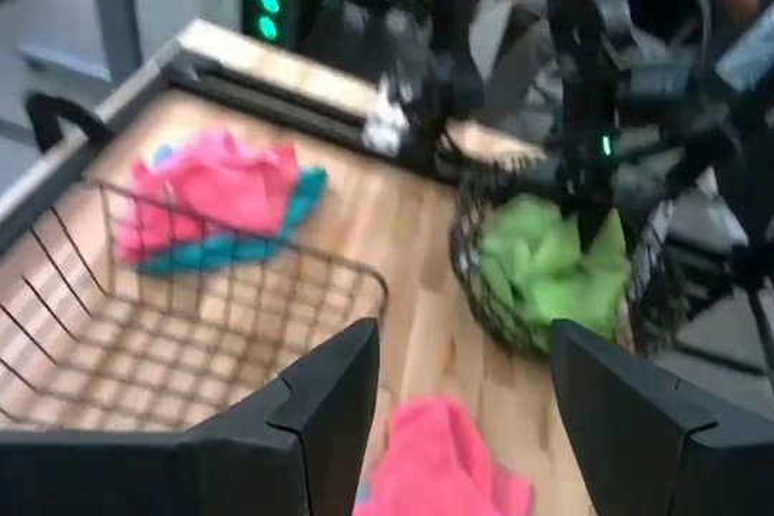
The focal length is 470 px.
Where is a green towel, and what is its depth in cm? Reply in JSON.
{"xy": [553, 280], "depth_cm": 54.0}
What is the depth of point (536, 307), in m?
0.51
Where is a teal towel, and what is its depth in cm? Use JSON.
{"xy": [209, 255], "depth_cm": 51.1}
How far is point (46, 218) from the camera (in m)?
0.48
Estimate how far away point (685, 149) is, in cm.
64.1
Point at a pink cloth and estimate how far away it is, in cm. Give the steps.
Pixel: (228, 181)
Opposite edges: (131, 206), (298, 171)
Span in the image = sqrt((298 - 131)**2 + (206 - 171)**2) = 171 px
True span ~ 19.1 cm
Distance from the camera = focal length * true span / span in the image = 470 * 19.1 / 171 = 52.5 cm
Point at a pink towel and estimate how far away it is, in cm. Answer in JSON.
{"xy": [439, 478], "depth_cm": 41.1}
